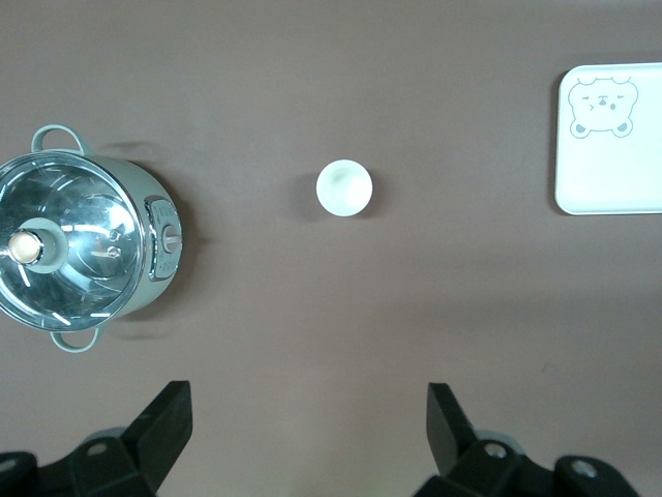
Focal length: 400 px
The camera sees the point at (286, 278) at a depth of twenty-six inches.
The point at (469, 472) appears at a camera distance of four inches.
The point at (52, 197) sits twenty-two inches from the camera.
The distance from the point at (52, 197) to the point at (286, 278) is fourteen inches.
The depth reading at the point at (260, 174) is twenty-five inches.
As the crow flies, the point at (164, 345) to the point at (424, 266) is eighteen inches.
